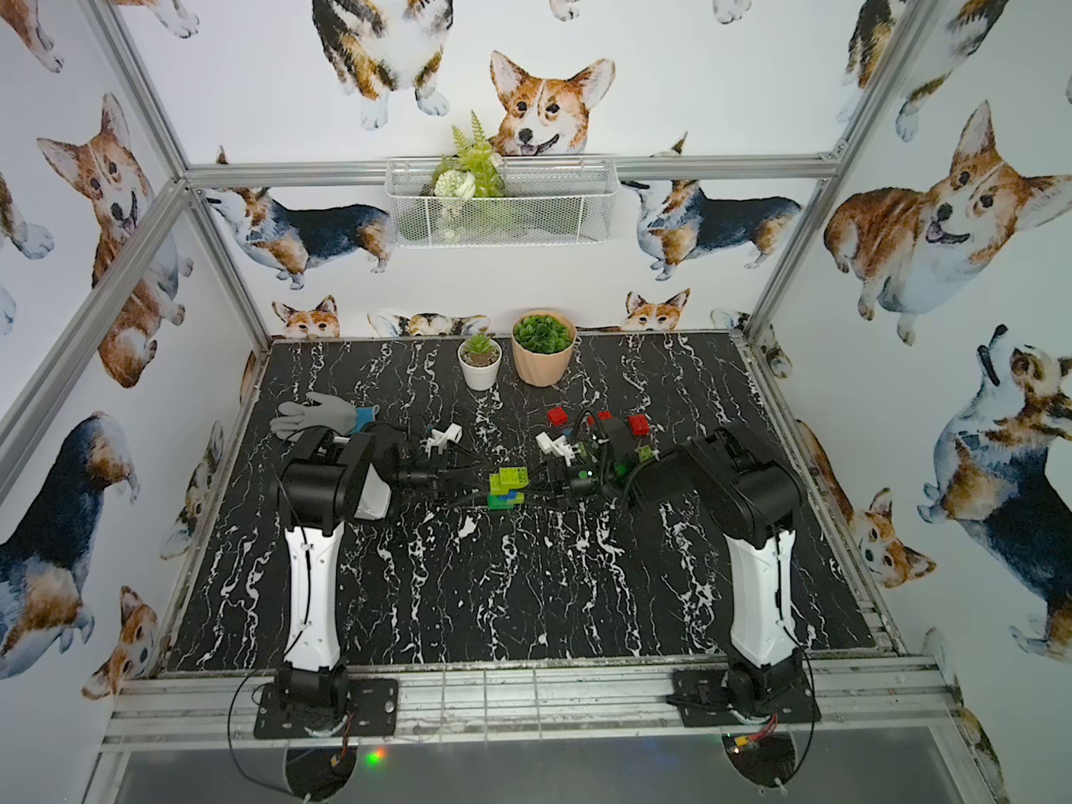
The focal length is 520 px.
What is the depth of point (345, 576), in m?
0.884
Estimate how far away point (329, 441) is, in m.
0.696
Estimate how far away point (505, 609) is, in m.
0.846
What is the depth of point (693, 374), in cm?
117.4
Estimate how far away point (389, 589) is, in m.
0.866
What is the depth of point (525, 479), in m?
0.889
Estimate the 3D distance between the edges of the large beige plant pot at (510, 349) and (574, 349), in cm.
13.1
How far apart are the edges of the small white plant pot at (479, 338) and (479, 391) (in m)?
0.124
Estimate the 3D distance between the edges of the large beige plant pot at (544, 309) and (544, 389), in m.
0.173
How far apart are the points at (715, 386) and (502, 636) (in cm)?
70.6
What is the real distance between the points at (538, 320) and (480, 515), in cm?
42.8
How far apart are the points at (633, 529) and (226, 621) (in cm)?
70.3
